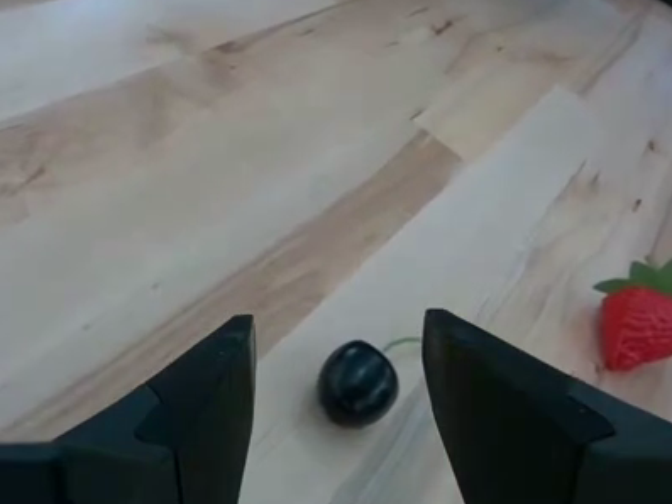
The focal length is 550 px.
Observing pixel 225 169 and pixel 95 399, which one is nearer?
pixel 95 399

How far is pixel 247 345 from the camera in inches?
3.59

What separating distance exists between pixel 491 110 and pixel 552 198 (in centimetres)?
6.9

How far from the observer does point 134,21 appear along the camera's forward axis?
0.263 metres

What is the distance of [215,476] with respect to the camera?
7.2 cm

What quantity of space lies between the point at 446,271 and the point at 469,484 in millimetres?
152

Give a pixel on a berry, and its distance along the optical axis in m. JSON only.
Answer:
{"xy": [356, 383], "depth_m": 0.168}

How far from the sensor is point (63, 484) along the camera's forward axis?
0.112ft

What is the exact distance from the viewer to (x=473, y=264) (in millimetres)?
244

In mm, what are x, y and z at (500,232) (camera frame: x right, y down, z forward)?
(76, -9, 265)

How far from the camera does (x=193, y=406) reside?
0.218 feet

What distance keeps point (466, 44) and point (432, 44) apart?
0.107 ft

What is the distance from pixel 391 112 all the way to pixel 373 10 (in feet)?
0.351

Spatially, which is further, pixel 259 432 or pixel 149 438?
pixel 259 432

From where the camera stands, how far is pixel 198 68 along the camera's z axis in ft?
0.847

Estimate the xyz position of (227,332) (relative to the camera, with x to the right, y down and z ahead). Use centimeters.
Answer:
(-1.9, 1.4, 9.5)

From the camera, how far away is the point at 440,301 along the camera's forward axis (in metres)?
0.224

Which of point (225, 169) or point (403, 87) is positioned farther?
point (403, 87)
